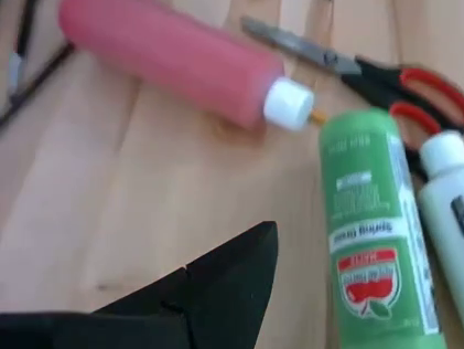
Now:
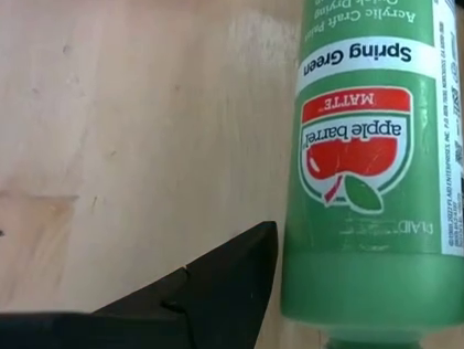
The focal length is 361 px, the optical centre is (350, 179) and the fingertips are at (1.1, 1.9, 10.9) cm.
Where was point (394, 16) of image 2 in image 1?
[379, 206]
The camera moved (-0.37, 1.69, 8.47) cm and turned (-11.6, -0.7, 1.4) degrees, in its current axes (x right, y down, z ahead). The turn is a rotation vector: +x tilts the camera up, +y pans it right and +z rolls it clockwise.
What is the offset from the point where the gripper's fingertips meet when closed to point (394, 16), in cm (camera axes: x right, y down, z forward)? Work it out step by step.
In image 1: (379, 206)
Lens distortion: small
Corrected for the turn = (379, 206) rotated by (11.6, 0.7, -1.4) degrees = (383, 132)
Disparity in y = 132 - 16 = 116 px
Pixels from centre = 132 - 179 = -47 px
Depth = (focal length * move down - pixels from centre * move ahead) / disparity = (361 * 1.69 - (-47) * 8.47) / 116 = (610.09 - (-398.09)) / 116 = 1008.18 / 116 = 8.7 cm
Right of the camera = (x - centre x) * depth / focal length = (394 - 350) * 8.7 / 361 = 1.1 cm
Down from the camera = (y - centre y) * depth / focal length = (16 - 179) * 8.7 / 361 = -3.9 cm
Offset = (right, down, depth) - fingertips = (1.1, -3.9, 8.7) - (1.1, 1.9, 10.9) = (0.0, -5.8, -2.2) cm
Between the fingers? no
